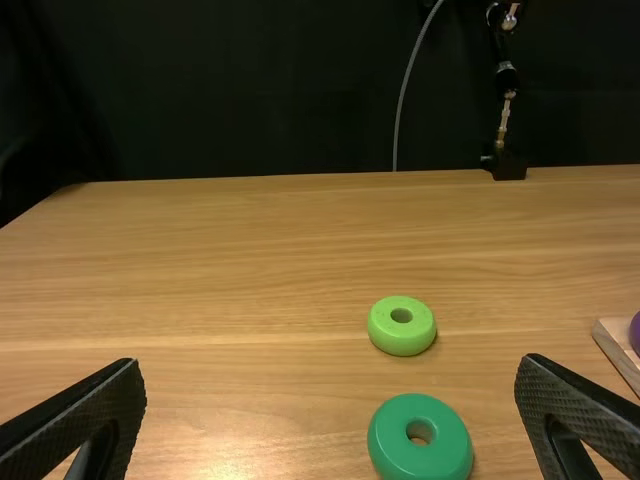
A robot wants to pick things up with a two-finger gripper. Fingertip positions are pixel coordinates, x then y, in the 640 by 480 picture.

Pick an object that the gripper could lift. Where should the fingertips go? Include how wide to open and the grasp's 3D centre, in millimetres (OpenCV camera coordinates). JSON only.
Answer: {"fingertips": [[355, 325], [448, 337]], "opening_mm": 72, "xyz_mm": [60, 73, 305]}

